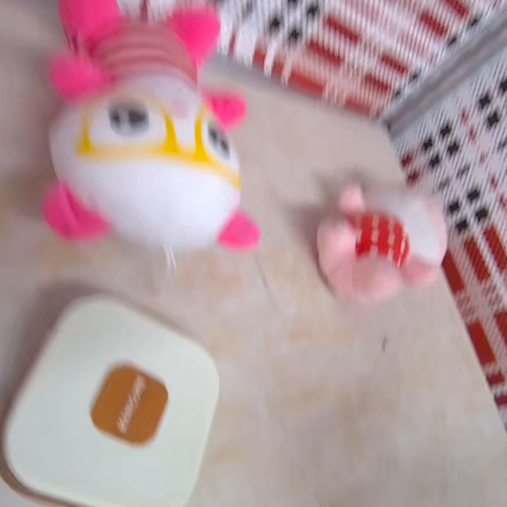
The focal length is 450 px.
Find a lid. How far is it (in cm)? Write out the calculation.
Location: (108, 428)
Edge pixels: (26, 379), (206, 440)
Apparent size = √((206 - 26)² + (440 - 379)²) = 190 px
Physical size ≈ 10.5 cm
Depth = focal length × physical size / apparent size = 450 × 10.5 / 190 = 24.9 cm
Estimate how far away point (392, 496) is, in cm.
40.8
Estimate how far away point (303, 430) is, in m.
0.367
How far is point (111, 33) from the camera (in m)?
0.307
